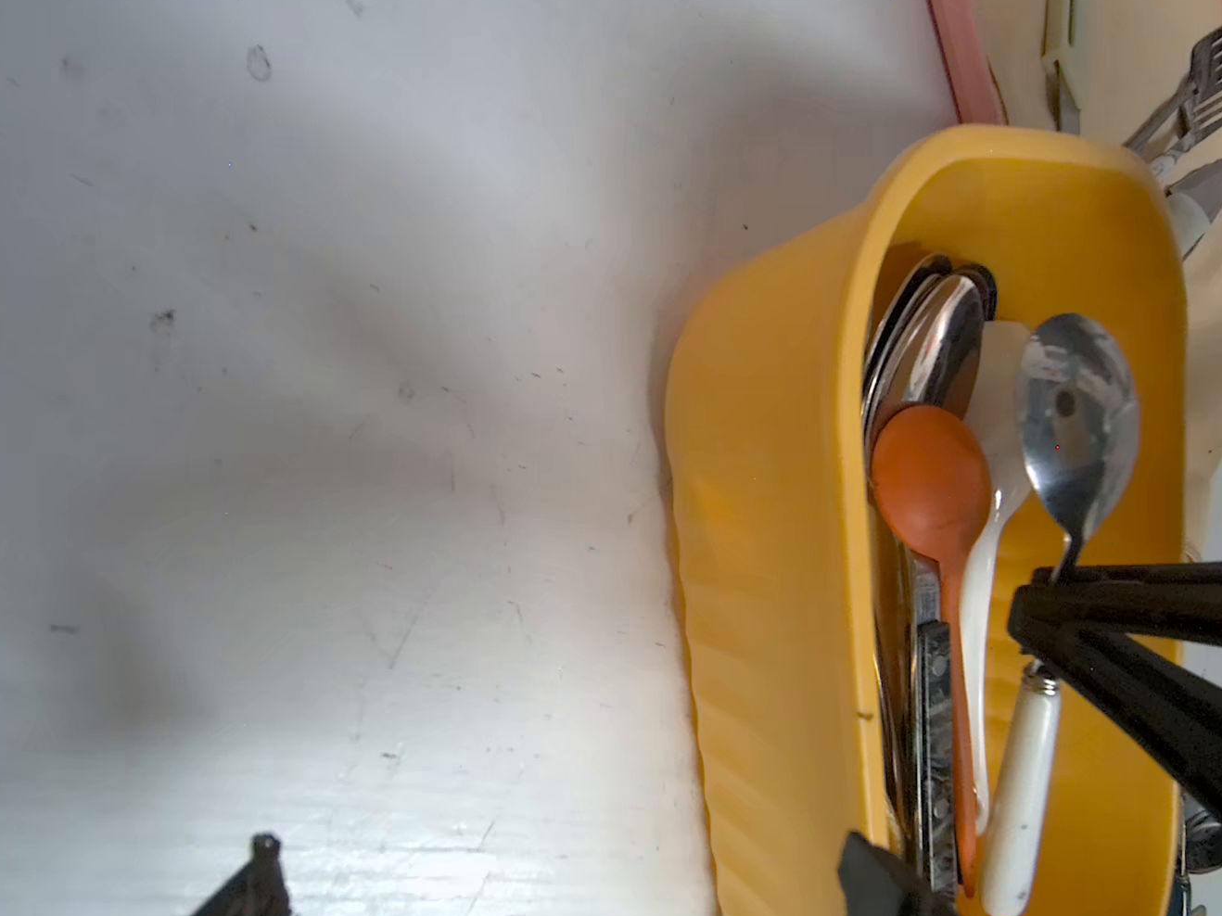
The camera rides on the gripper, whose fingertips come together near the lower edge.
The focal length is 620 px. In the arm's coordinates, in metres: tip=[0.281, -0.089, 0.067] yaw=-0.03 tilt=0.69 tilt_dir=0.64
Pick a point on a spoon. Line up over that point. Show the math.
Spoon: at (932, 478)
Going straight down, the gripper lands at: (431, 746)
Offset right in the image ≈ 0.146 m
Offset up in the image ≈ 0.056 m
Image right, in the arm's axes = (cos(yaw), sin(yaw)) = (cos(-0.03), sin(-0.03)) = (1.000, -0.030)
Image up, in the arm's axes = (-sin(yaw), cos(yaw)) = (0.030, 1.000)
Move = offset right × image right + offset up × image up = 0.146 × (1.000, -0.030) + 0.056 × (0.030, 1.000) = (0.148, 0.052) m
Goal = tip + move = (0.281, -0.089) + (0.148, 0.052) = (0.429, -0.037) m
Distance to move = √(0.148² + 0.052²) = 0.157 m
Lined up already (within 0.02 m)? 0.157 ≥ 0.02, so no
